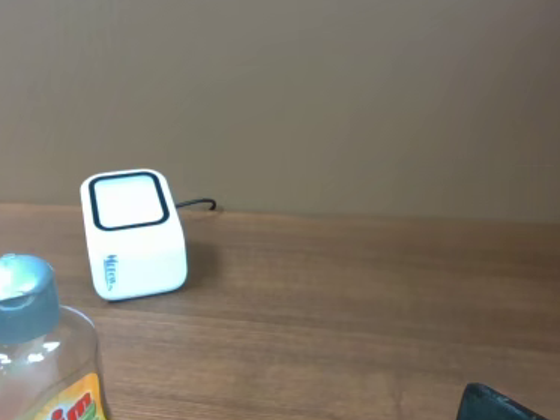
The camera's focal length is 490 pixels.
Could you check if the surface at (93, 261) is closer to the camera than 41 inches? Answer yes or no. yes
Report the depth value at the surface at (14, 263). Approximately 7.4 inches.
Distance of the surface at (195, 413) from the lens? Maybe 12.8 inches.
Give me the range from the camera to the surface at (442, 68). Roughly 22.1 inches from the viewpoint.
